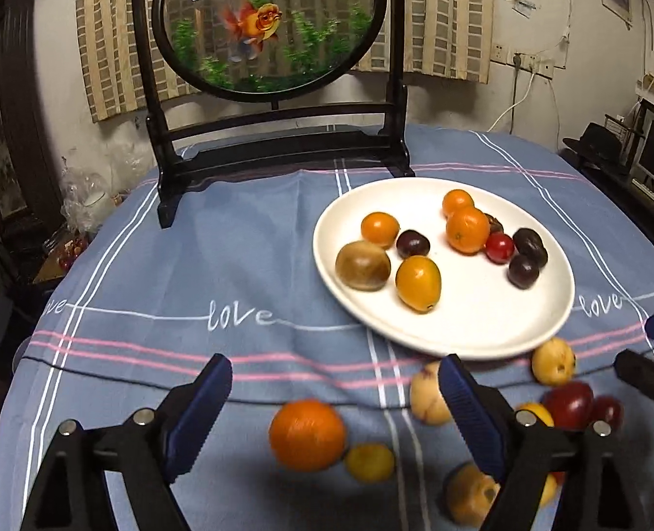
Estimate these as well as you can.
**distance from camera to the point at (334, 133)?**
I'd estimate 15.7 in.

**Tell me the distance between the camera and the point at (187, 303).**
Estimated at 10.0 in.

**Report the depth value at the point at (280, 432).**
Estimated at 5.7 in.

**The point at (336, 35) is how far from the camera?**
About 11.9 in.

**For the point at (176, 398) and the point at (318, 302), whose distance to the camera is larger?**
That's the point at (318, 302).

